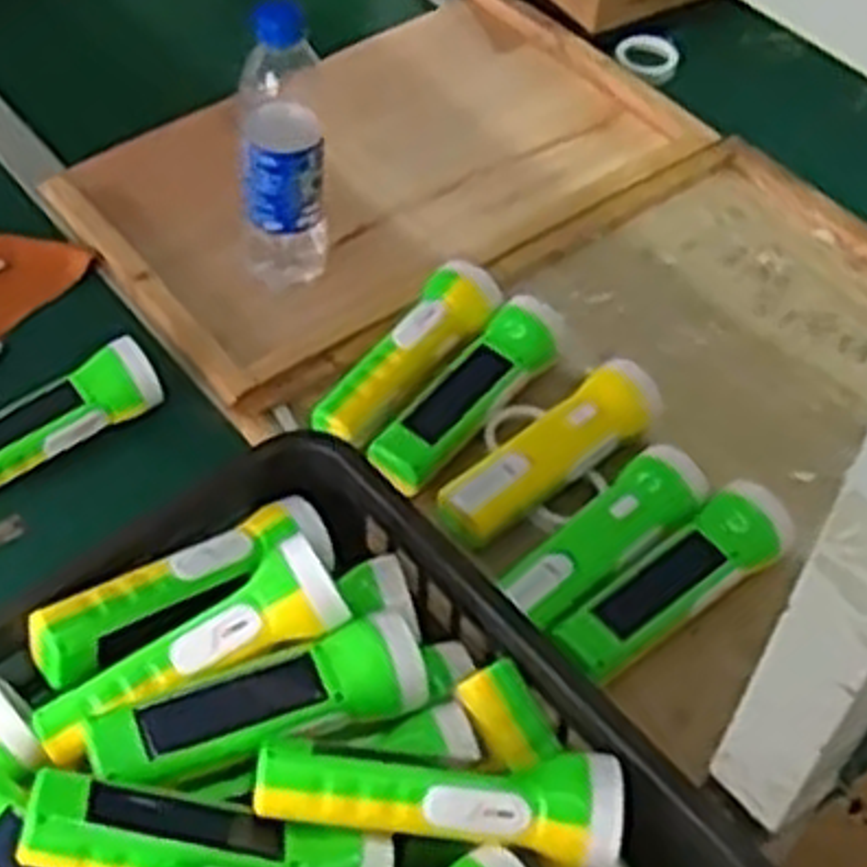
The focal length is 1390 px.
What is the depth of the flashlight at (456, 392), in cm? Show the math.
Endpoints: (385, 477), (552, 310)
True size ≈ 16.1 cm
Apparent size = √((552 - 385)² + (477 - 310)²) = 236 px
Depth = focal length · true size / apparent size = 1390 · 16.1 / 236 = 94.8 cm
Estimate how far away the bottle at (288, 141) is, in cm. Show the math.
Endpoints: (274, 0), (288, 285)
True size ≈ 20.0 cm
Apparent size = √((288 - 274)² + (285 - 0)²) = 285 px
Depth = focal length · true size / apparent size = 1390 · 20.0 / 285 = 97.5 cm
